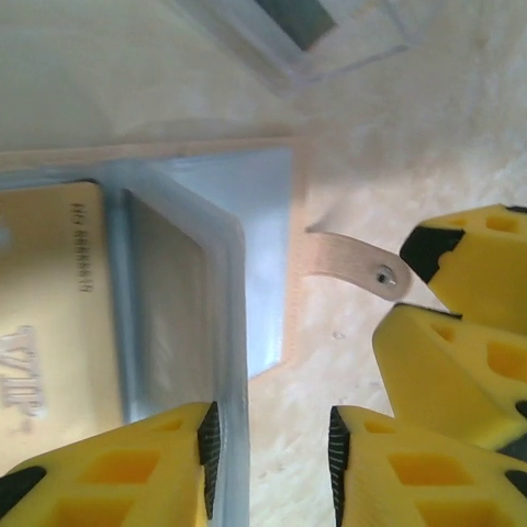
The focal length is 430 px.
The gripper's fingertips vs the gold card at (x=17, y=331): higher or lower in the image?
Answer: lower
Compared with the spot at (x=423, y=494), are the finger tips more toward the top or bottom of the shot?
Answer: top
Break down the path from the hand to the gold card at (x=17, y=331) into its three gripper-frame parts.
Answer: 2.8 in left, 0.2 in up and 1.1 in forward
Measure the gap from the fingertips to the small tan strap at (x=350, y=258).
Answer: 4.6 in
